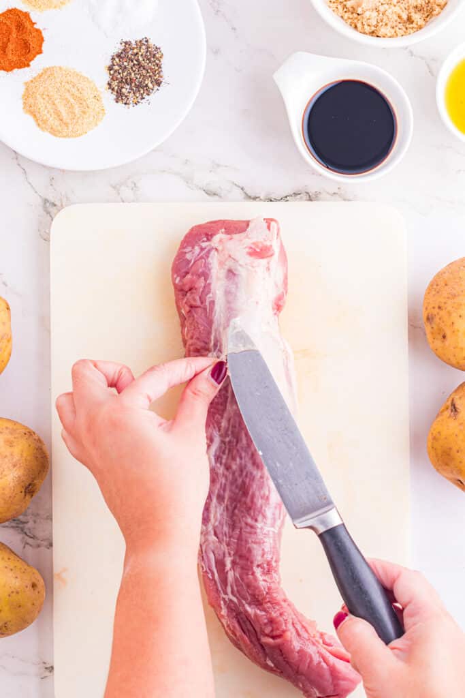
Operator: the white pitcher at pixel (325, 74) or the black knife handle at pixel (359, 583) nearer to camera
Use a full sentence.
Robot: Of the white pitcher at pixel (325, 74) and the black knife handle at pixel (359, 583), the camera is closer to the black knife handle.
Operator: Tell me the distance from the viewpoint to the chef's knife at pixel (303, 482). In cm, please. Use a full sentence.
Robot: The distance from the camera to the chef's knife at pixel (303, 482) is 73.1 cm.
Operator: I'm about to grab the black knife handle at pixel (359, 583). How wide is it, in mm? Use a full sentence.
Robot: The breadth of the black knife handle at pixel (359, 583) is about 24 mm.
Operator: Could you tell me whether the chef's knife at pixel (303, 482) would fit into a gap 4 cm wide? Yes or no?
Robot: Yes.
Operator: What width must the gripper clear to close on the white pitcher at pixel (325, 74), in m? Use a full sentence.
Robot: Side to side, the width of the white pitcher at pixel (325, 74) is about 0.084 m.
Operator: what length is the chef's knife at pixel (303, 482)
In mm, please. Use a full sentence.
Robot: At full length, the chef's knife at pixel (303, 482) measures close to 235 mm.
